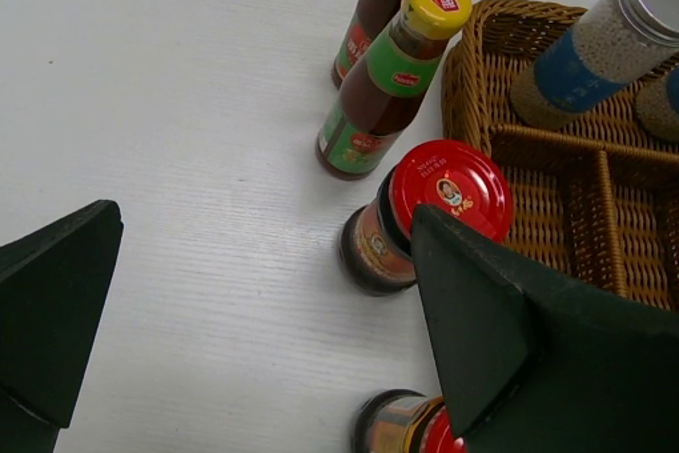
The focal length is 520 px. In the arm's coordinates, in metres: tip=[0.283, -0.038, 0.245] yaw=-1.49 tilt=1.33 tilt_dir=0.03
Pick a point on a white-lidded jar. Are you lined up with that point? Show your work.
White-lidded jar: at (662, 4)
Going straight down, the gripper lands at: (218, 324)
Error right in the image ≈ 0.254 m
Error up in the image ≈ 0.172 m
Image right, in the arm's axes = (cos(yaw), sin(yaw)) = (cos(-1.49), sin(-1.49)) = (0.081, -0.997)
Image up, in the arm's axes = (-sin(yaw), cos(yaw)) = (0.997, 0.081)
Move = error right · image right + error up · image up = 0.254 · (0.081, -0.997) + 0.172 · (0.997, 0.081) = (0.192, -0.239) m
Goal = tip + move = (0.283, -0.038) + (0.192, -0.239) = (0.475, -0.277) m
Length of the move = √(0.192² + (-0.239)²) = 0.307 m
Lined up (within 0.02 m)? 0.307 ≥ 0.02, so no
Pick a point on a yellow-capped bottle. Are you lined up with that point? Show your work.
Yellow-capped bottle: at (381, 93)
Going straight down, the gripper lands at: (218, 324)
Error right in the image ≈ 0.083 m
Error up in the image ≈ 0.115 m
Image right, in the arm's axes = (cos(yaw), sin(yaw)) = (cos(-1.49), sin(-1.49)) = (0.081, -0.997)
Image up, in the arm's axes = (-sin(yaw), cos(yaw)) = (0.997, 0.081)
Move = error right · image right + error up · image up = 0.083 · (0.081, -0.997) + 0.115 · (0.997, 0.081) = (0.121, -0.073) m
Goal = tip + move = (0.283, -0.038) + (0.121, -0.073) = (0.404, -0.111) m
Length of the move = √(0.121² + (-0.073)²) = 0.141 m
Lined up (within 0.02 m)? 0.141 ≥ 0.02, so no
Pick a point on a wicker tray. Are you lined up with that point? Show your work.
Wicker tray: at (651, 216)
Going straight down, the gripper lands at: (218, 324)
Error right in the image ≈ 0.351 m
Error up in the image ≈ 0.090 m
Image right, in the arm's axes = (cos(yaw), sin(yaw)) = (cos(-1.49), sin(-1.49)) = (0.081, -0.997)
Image up, in the arm's axes = (-sin(yaw), cos(yaw)) = (0.997, 0.081)
Move = error right · image right + error up · image up = 0.351 · (0.081, -0.997) + 0.090 · (0.997, 0.081) = (0.118, -0.343) m
Goal = tip + move = (0.283, -0.038) + (0.118, -0.343) = (0.401, -0.381) m
Length of the move = √(0.118² + (-0.343)²) = 0.363 m
Lined up (within 0.02 m)? 0.363 ≥ 0.02, so no
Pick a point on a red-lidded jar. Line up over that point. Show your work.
Red-lidded jar: at (444, 173)
Going straight down, the gripper lands at: (218, 324)
Error right in the image ≈ 0.108 m
Error up in the image ≈ 0.061 m
Image right, in the arm's axes = (cos(yaw), sin(yaw)) = (cos(-1.49), sin(-1.49)) = (0.081, -0.997)
Image up, in the arm's axes = (-sin(yaw), cos(yaw)) = (0.997, 0.081)
Move = error right · image right + error up · image up = 0.108 · (0.081, -0.997) + 0.061 · (0.997, 0.081) = (0.070, -0.103) m
Goal = tip + move = (0.283, -0.038) + (0.070, -0.103) = (0.353, -0.141) m
Length of the move = √(0.070² + (-0.103)²) = 0.125 m
Lined up already (within 0.02 m)? 0.125 ≥ 0.02, so no
